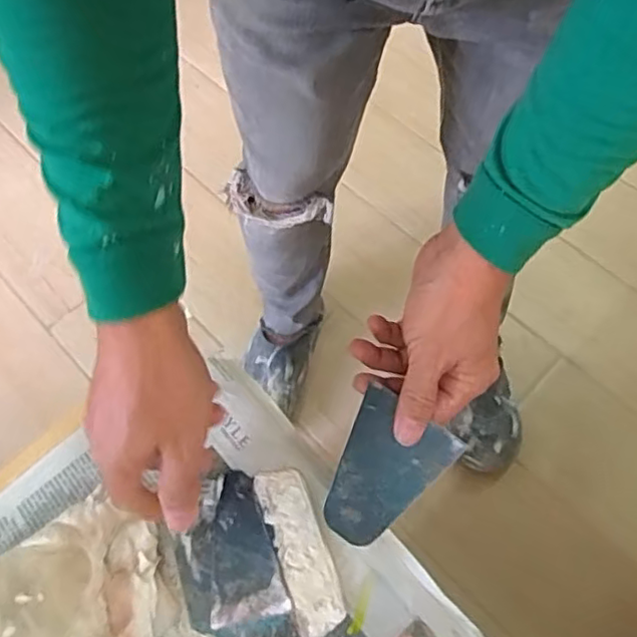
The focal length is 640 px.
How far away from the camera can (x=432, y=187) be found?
1199 millimetres

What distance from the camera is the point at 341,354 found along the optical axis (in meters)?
1.115

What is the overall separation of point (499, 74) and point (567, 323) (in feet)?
2.220

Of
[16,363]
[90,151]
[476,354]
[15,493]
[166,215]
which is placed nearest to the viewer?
[90,151]

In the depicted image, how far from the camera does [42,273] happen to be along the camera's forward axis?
3.842ft

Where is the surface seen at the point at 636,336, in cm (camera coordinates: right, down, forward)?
(57.1, 2.9, 117.0)

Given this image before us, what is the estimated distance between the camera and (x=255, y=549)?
45.6 centimetres

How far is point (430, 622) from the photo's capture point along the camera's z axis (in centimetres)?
43.6

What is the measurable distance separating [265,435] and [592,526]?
0.715 meters

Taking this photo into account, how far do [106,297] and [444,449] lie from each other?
9.75 inches

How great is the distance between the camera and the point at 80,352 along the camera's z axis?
3.681 ft

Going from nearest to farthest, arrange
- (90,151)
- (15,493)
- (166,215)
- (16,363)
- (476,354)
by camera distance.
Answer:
(90,151) < (166,215) < (476,354) < (15,493) < (16,363)

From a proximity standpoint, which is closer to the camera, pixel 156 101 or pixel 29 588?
pixel 156 101

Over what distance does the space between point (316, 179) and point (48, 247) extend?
73.5 cm

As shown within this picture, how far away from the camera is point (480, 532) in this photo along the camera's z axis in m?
1.038

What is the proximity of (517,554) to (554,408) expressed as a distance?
0.804 ft

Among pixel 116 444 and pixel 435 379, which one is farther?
pixel 435 379

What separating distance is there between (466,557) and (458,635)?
2.077ft

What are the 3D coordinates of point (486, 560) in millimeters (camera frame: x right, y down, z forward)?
(258, 371, 1021)

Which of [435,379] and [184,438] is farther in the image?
[435,379]

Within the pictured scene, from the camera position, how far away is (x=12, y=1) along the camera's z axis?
294mm

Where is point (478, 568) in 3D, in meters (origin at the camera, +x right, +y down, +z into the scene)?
(0.245, 0.382, 1.018)

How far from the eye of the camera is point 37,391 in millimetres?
1094
